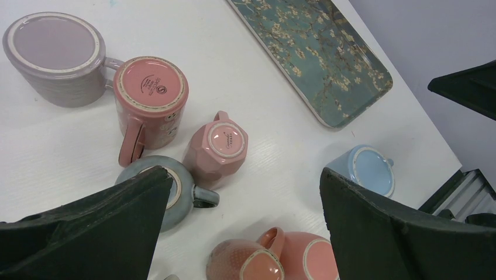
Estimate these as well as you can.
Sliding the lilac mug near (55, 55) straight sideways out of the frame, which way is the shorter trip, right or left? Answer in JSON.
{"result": "left"}
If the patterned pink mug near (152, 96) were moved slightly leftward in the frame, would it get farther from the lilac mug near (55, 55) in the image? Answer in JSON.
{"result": "no"}
